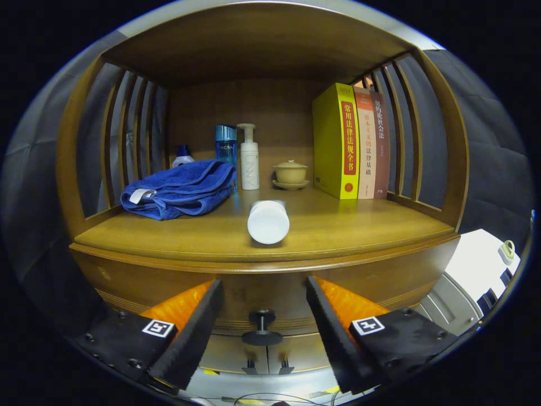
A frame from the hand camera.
<question>Compute the norm of the vector from the wooden countertop at [350, 226] to the blue bottle at [226, 146]. No need to be exact.</question>
<answer>332 millimeters</answer>
<question>Compute the norm of the vector from the white pump bottle at [249, 158] to the folded blue towel at [178, 188]. No need to be exact.</question>
<answer>229 millimeters</answer>
<question>Compute the norm of the vector from the white cylinder-shaped bottle at [267, 221] to the drawer at [267, 293]. No need to be exact.</question>
<answer>72 millimeters</answer>
<question>Compute the norm of the vector from the saucer at [291, 185] to the surface at [323, 237]. No need to be exact.</question>
<answer>258 millimeters</answer>
<question>Compute the norm of the vector from the surface at [355, 153] to the surface at [150, 217]. No need to be exact.</question>
<answer>380 millimeters</answer>
<question>Compute the norm of the vector from the surface at [185, 173] to the surface at [354, 83]. No need to be exact.</question>
<answer>530 millimeters</answer>
